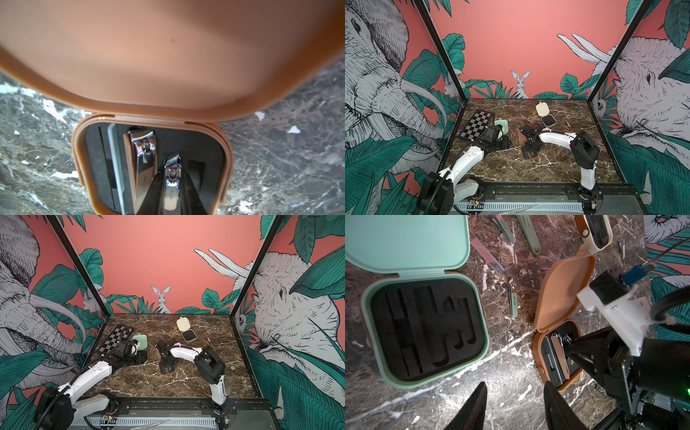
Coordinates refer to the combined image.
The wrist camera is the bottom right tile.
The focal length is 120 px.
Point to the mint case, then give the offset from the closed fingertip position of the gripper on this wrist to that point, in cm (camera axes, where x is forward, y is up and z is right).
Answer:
[484,326], offset (6.5, 4.1, -4.0)

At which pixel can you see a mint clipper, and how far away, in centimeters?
[513,300], 19.2 centimeters

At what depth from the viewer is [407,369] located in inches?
4.99

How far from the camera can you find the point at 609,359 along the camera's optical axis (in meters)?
0.136

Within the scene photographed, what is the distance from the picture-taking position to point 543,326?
203 mm

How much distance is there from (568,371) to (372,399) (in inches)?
10.51

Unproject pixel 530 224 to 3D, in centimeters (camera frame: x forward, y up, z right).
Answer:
(21.3, 15.8, 2.8)

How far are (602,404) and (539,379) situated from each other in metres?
0.214

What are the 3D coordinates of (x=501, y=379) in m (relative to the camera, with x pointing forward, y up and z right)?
(0.186, -0.087, -0.019)

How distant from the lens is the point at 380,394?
125mm

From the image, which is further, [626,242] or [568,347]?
[626,242]

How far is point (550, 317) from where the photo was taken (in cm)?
20.0

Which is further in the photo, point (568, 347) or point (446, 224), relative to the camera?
point (568, 347)

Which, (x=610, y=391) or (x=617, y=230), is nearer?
(x=610, y=391)

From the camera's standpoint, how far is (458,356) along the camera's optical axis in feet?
0.488

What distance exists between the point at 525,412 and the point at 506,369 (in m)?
0.079

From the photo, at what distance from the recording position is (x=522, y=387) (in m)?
0.202

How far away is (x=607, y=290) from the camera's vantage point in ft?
0.446

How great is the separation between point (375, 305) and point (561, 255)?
11.85 inches

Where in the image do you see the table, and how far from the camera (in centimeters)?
(503, 401), 18.6 centimeters
